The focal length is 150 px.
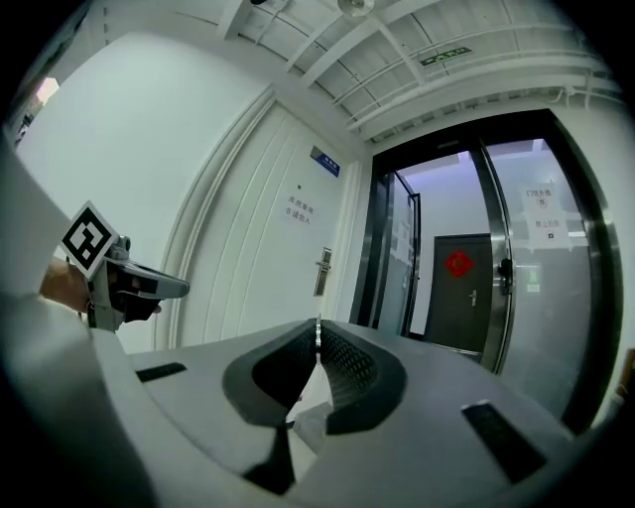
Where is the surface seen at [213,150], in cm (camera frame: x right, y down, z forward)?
(-50.9, -47.8, 55.2)

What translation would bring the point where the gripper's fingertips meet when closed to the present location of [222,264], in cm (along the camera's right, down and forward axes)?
(-44.1, 1.4, 51.4)

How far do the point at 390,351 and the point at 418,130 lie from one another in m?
1.842

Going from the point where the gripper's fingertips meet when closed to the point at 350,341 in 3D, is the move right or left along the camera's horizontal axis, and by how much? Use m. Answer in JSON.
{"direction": "right", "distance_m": 0.024}

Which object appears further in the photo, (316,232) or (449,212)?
(449,212)

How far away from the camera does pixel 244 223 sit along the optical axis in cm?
69.1

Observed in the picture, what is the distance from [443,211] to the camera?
2608 millimetres

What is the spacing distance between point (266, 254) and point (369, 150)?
156.1cm

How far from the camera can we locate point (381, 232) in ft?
4.104

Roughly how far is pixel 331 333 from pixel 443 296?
3.344 meters

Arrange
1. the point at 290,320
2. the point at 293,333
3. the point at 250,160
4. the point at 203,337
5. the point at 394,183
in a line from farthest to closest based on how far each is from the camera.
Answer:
the point at 394,183 → the point at 290,320 → the point at 250,160 → the point at 203,337 → the point at 293,333

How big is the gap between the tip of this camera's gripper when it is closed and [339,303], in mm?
989

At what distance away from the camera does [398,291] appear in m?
1.271

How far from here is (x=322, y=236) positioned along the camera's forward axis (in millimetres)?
999

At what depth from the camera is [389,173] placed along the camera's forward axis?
1358mm

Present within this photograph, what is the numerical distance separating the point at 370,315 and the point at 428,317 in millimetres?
2346

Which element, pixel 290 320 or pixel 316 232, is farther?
pixel 316 232

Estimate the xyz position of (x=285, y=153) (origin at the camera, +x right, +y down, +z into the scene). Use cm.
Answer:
(-21.8, -60.7, 83.6)

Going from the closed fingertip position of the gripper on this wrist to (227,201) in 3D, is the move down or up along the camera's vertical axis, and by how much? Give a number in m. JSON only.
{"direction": "up", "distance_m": 0.284}

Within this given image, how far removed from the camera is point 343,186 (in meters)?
1.158

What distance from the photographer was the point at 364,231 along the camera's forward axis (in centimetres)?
124.7

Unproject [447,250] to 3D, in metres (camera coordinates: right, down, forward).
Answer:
(2.530, 0.013, 2.443)

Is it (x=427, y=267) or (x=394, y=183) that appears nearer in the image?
(x=394, y=183)

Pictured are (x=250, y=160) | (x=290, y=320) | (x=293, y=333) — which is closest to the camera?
(x=293, y=333)

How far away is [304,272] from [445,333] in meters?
3.037

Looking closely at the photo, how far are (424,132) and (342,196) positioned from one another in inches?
42.08

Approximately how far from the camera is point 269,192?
2.543 feet
